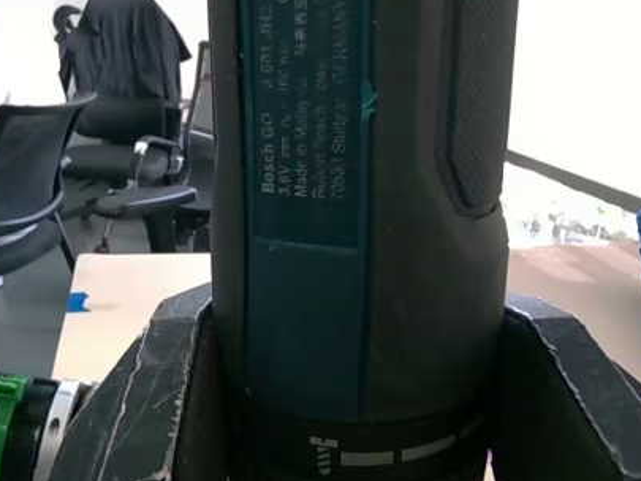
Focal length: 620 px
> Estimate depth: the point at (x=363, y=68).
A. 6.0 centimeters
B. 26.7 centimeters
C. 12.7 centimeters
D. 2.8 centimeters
A
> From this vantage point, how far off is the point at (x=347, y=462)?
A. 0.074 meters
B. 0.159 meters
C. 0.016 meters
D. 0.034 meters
A
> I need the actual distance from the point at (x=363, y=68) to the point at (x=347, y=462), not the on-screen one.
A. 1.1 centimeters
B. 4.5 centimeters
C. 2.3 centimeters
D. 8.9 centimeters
B
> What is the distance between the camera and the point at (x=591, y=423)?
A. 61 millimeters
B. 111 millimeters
A
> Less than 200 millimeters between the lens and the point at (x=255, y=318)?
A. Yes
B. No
A
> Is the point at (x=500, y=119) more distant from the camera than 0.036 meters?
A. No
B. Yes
B
